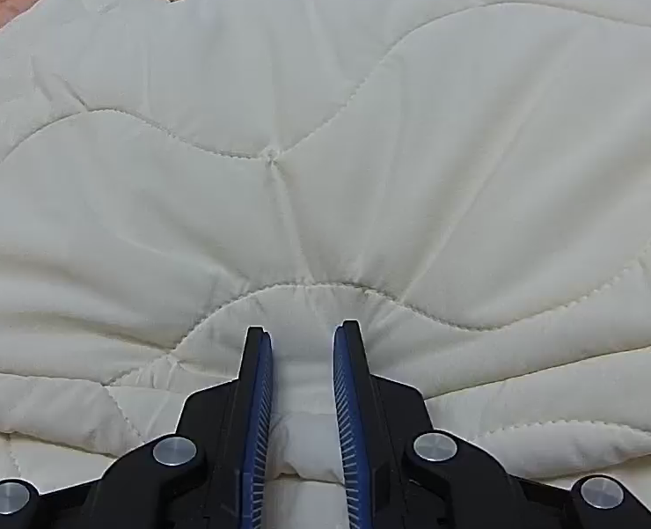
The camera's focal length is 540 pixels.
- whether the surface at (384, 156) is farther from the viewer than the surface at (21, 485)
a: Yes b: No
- a
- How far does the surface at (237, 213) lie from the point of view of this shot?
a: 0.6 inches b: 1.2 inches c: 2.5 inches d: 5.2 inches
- d
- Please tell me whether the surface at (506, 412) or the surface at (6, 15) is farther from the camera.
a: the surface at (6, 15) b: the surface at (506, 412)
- a
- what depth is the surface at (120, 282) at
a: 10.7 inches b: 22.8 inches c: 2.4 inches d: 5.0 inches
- d
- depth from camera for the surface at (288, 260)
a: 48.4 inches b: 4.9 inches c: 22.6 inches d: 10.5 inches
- b
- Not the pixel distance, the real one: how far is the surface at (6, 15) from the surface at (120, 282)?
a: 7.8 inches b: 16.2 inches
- b
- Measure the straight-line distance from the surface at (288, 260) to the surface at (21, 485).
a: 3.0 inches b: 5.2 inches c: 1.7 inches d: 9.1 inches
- a
